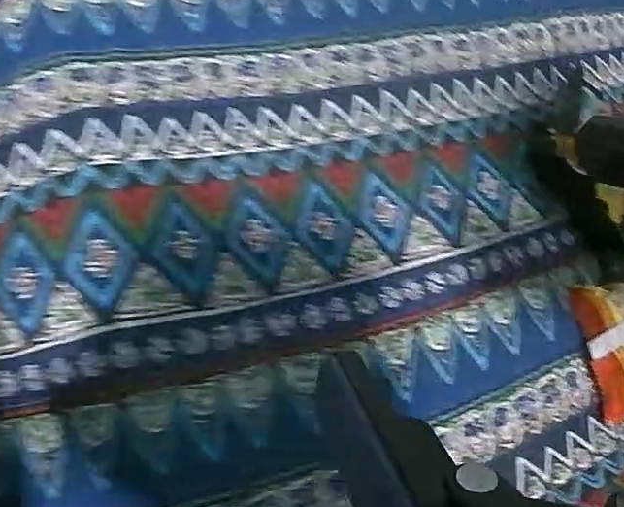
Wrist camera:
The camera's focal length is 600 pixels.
Camera-to-point (x=558, y=427) range? Reply in plain English.
The camera is 28.2 centimeters from point (x=558, y=427).
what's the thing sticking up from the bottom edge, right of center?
a black gripper finger
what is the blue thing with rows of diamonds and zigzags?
a patterned cloth
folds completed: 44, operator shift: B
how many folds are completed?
44 folds
Determine whether the patterned cloth at (x=242, y=168) is located at a distance greater than 21 centimeters from the camera. Return a boolean.
true
Tell me if point (x=295, y=494) is nearer to the camera than 41 centimeters. Return a boolean.
true
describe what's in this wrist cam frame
A blue cloth with bands of diamonds, zigzags and small flowers fills the view, with black gripper parts at the bottom and right and an orange item with a white band at the right edge.
